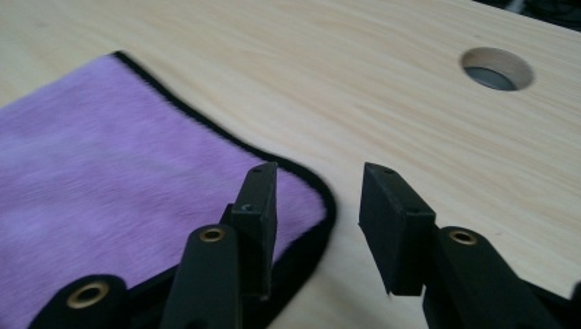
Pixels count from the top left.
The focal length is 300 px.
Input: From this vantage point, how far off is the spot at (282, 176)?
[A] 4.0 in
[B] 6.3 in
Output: B
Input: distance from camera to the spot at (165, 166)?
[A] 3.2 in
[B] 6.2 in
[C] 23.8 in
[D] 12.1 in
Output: B
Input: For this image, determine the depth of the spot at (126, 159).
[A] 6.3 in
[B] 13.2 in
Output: A
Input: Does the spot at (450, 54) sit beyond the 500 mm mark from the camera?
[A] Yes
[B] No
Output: B
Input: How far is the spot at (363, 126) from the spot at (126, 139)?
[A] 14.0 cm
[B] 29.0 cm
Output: A
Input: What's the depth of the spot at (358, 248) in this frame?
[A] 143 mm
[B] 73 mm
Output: A
